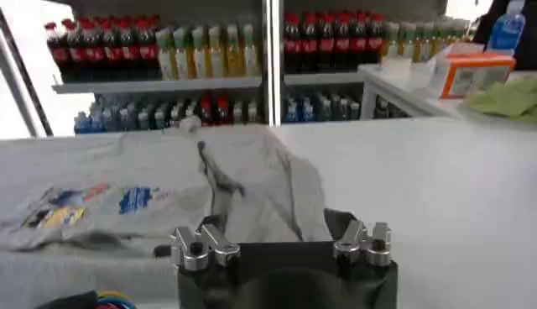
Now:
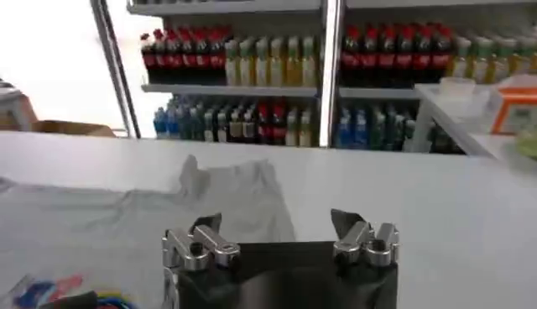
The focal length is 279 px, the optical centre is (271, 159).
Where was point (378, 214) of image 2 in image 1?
[378, 176]
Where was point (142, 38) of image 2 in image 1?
[47, 27]
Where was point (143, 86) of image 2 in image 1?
[54, 87]
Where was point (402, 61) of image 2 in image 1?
[341, 45]
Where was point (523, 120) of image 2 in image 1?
[466, 82]
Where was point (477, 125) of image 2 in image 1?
[428, 91]
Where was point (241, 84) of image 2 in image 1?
[179, 77]
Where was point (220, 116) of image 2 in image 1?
[157, 115]
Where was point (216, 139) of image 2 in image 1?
hidden
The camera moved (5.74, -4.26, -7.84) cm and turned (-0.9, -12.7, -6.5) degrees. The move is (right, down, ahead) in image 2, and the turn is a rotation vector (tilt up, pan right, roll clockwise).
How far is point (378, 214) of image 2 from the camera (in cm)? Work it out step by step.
Match in image 1: (378, 176)
Lens distortion: small
Corrected for the turn = (378, 176) rotated by (0.9, 12.7, 6.5) degrees = (454, 191)
Parallax in x = 454 - 378 = 76 px
Pixels from centre = 454 - 271 = 183 px
Depth = (focal length * move right - pixels from centre * move ahead) / parallax = (279 * 5.74 - 183 * (-7.84)) / 76 = (1601.46 - (-1434.72)) / 76 = 3036.18 / 76 = 39.9 cm
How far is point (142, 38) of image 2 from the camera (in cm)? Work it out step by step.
Match in image 1: (47, 27)
Lens distortion: small
Corrected for the turn = (47, 27) rotated by (0.9, 12.7, 6.5) degrees = (147, 21)
Parallax in y = 21 - 38 = -17 px
Pixels from centre = 21 - 159 = -138 px
Depth = (focal length * move down - pixels from centre * move ahead) / parallax = (279 * (-4.26) - (-138) * (-7.84)) / (-17) = (-1188.54 - 1081.92) / (-17) = -2270.46 / (-17) = 133.6 cm
